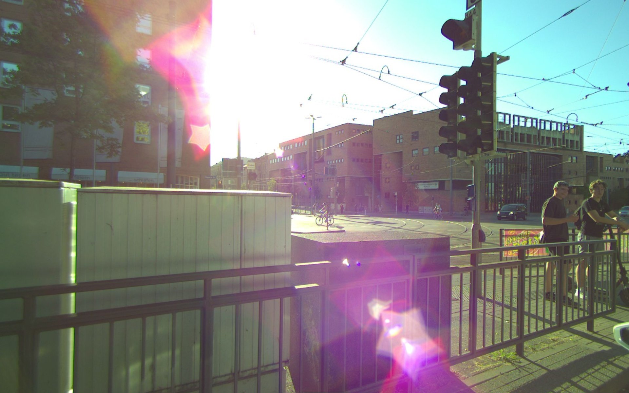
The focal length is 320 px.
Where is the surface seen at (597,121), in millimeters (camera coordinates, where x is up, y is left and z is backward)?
(3596, -13563, -15573)

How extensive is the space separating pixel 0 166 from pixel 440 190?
62052 millimetres

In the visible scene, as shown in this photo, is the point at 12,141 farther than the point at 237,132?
No

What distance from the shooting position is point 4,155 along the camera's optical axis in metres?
21.3

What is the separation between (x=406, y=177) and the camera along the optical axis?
6310 centimetres

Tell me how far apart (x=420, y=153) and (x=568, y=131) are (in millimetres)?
38733

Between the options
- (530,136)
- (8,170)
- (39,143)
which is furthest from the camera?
(530,136)

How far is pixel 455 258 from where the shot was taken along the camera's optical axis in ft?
29.4

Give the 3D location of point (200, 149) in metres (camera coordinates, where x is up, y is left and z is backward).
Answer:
(4.05, 9.88, -27.31)

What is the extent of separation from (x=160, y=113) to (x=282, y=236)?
6999mm

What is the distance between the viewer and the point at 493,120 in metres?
4.58

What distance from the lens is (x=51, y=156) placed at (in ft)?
73.8

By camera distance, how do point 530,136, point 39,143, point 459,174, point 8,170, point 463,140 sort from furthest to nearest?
point 530,136
point 459,174
point 8,170
point 39,143
point 463,140

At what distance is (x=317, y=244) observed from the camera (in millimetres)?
11780

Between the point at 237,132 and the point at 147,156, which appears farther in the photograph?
the point at 237,132

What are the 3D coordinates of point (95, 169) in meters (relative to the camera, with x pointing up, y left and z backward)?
(2.09, 16.19, -23.57)

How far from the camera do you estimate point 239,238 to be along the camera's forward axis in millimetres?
13307

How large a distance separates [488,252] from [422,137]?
60.7m

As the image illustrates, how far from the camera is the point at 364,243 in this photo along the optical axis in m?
12.2

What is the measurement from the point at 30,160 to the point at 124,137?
5.83 m

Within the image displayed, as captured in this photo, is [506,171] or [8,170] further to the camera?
[506,171]

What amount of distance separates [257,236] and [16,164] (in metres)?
19.5

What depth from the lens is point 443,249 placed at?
1092 centimetres
